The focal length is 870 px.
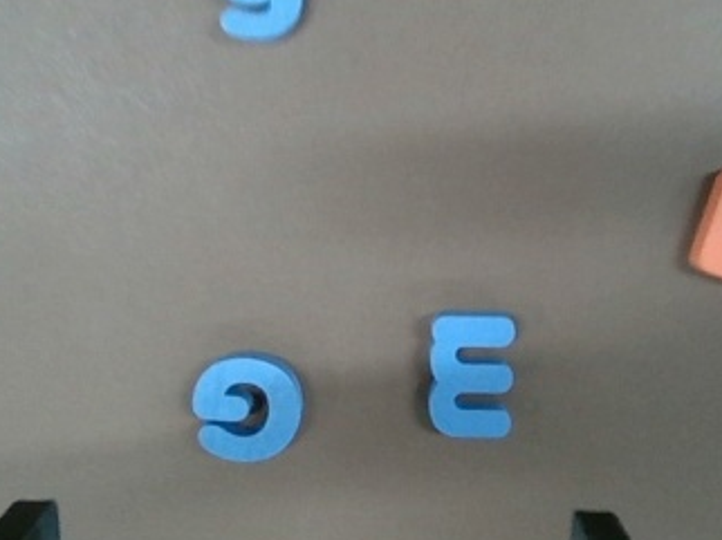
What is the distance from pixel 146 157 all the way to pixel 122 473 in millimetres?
96

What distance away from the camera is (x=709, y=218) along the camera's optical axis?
0.25 metres

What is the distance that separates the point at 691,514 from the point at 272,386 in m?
0.14

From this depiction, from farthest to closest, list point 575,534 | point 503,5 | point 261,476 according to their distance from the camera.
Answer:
1. point 261,476
2. point 503,5
3. point 575,534

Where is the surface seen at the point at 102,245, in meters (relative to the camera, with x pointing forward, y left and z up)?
(0.256, 0.076, 0.007)

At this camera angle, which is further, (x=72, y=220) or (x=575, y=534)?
(x=72, y=220)

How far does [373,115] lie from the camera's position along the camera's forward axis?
0.25 m

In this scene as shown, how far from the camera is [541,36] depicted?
0.814 ft

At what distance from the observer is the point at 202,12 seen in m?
0.25

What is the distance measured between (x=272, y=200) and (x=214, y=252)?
2.3 centimetres

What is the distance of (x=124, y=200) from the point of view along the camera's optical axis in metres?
0.25

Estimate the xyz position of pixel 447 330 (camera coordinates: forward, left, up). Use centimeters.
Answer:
(25.4, -2.5, -1.7)

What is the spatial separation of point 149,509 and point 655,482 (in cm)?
15.5

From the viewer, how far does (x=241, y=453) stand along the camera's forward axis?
0.26 meters

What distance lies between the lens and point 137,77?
24.8cm

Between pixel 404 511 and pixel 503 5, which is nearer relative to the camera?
pixel 503 5

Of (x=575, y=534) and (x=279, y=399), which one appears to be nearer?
(x=575, y=534)

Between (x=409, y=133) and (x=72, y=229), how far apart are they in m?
0.10

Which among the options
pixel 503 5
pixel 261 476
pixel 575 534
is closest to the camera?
pixel 575 534

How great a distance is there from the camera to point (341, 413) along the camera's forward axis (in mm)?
265

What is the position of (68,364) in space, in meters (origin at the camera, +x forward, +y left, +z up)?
(0.261, 0.087, -0.028)

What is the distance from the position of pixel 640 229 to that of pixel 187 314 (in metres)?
0.14

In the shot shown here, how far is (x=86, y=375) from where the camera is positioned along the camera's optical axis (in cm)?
26.2
